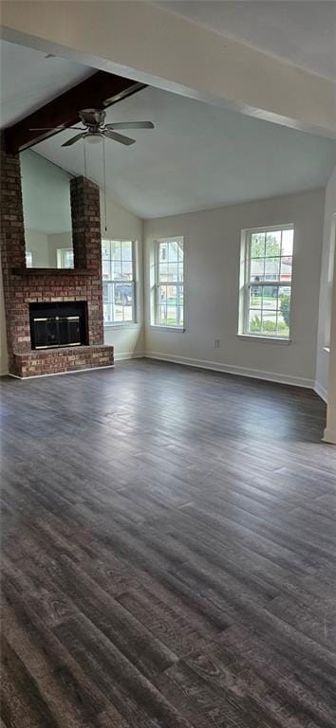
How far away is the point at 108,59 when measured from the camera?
2273 mm

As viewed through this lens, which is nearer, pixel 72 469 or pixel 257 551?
pixel 257 551

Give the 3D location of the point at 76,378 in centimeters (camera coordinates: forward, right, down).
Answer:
(686, -132, 21)

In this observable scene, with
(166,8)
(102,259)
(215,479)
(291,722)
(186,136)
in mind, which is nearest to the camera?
(291,722)

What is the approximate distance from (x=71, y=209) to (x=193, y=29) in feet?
18.0

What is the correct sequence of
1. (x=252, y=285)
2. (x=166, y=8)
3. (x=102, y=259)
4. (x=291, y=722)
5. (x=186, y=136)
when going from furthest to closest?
(x=102, y=259), (x=252, y=285), (x=186, y=136), (x=166, y=8), (x=291, y=722)

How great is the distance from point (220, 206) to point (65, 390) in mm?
3500

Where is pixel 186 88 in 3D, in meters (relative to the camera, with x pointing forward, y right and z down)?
(2.60, 0.10, -1.50)

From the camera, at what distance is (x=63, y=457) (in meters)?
3.78

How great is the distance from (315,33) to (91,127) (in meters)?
2.61

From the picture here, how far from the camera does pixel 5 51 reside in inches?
146

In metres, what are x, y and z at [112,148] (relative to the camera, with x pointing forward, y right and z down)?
(6.43, -0.75, -2.91)

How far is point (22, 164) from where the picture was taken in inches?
278

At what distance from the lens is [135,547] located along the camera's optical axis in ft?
8.18

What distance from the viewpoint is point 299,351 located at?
624 cm

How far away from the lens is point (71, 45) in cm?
216

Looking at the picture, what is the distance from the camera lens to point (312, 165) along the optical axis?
5.30m

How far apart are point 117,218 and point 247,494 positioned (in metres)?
6.20

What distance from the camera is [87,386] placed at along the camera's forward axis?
635 centimetres

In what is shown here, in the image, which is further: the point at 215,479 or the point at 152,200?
the point at 152,200

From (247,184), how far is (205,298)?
1.92 metres

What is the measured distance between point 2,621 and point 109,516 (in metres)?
0.94

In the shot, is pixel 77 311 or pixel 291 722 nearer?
pixel 291 722
